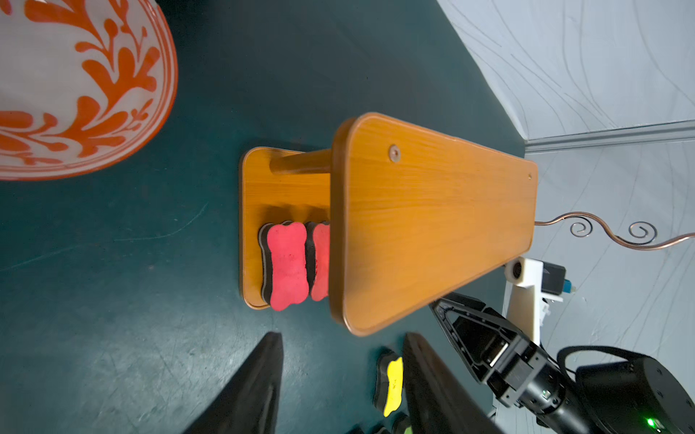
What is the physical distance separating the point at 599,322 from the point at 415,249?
29.36 inches

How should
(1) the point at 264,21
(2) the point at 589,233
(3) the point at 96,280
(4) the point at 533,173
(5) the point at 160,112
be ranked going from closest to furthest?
(5) the point at 160,112
(3) the point at 96,280
(1) the point at 264,21
(4) the point at 533,173
(2) the point at 589,233

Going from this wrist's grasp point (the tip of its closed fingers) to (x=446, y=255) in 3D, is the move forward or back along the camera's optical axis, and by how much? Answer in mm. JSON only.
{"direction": "forward", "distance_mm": 61}

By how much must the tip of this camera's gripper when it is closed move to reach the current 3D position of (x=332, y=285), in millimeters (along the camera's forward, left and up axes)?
(10, 5, 20)

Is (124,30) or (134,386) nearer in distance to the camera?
(124,30)

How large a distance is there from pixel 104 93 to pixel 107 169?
0.144 feet

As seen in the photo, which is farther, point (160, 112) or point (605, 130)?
point (605, 130)

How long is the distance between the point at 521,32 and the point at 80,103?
0.588 meters

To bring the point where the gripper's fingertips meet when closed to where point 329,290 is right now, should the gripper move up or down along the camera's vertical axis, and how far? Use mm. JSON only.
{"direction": "up", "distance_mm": 18}

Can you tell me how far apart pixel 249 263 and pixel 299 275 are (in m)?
0.045

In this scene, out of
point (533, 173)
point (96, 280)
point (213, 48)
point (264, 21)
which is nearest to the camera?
point (96, 280)

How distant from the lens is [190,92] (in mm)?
181

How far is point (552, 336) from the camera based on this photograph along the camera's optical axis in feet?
2.031

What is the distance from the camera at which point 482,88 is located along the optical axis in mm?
503

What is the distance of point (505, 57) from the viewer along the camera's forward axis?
47.7cm

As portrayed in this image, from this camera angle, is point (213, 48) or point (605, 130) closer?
point (213, 48)

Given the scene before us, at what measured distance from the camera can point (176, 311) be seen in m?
0.185

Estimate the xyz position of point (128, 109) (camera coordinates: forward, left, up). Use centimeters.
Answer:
(13.6, 12.0, 5.3)

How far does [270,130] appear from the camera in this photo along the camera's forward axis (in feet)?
0.730

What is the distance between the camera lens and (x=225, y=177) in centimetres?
20.1

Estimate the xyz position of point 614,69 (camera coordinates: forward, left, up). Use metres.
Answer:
(0.454, -0.507, 0.246)

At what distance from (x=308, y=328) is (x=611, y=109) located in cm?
77.7

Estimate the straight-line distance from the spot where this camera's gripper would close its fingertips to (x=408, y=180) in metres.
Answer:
0.079

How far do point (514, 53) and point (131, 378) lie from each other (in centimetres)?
68.3

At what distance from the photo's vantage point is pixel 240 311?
0.216 m

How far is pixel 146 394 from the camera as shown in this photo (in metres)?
0.177

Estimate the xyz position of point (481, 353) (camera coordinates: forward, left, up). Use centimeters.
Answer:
(25.1, -14.2, -13.9)
